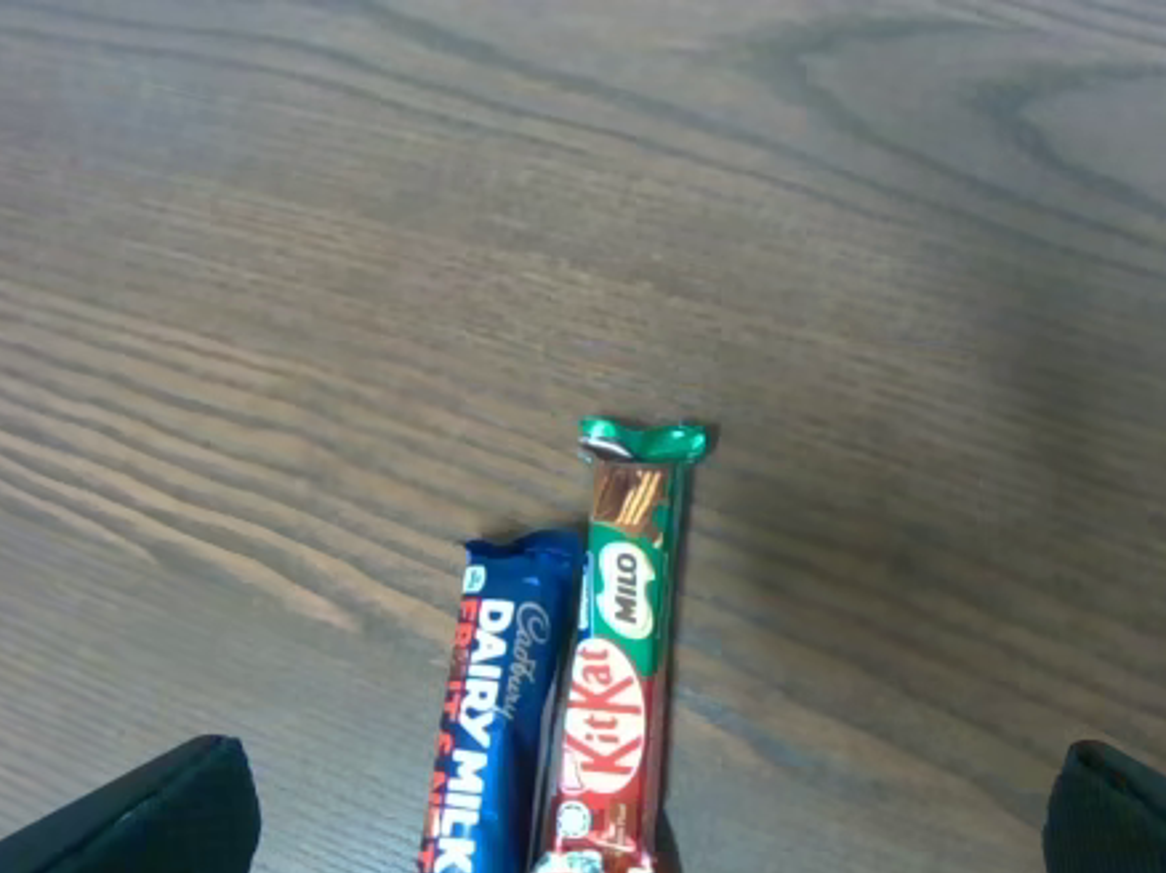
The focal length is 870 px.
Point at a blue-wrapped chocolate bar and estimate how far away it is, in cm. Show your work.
Location: (520, 573)
Edges: (438, 736), (538, 752)
Apparent size = √((538 - 438)² + (752 - 736)²) = 101 px
Real size ≈ 2.8 cm
Depth = focal length × real size / apparent size = 870 × 2.8 / 101 = 24.1 cm
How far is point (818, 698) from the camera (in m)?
0.252
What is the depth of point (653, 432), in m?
0.267
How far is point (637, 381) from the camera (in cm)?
29.1
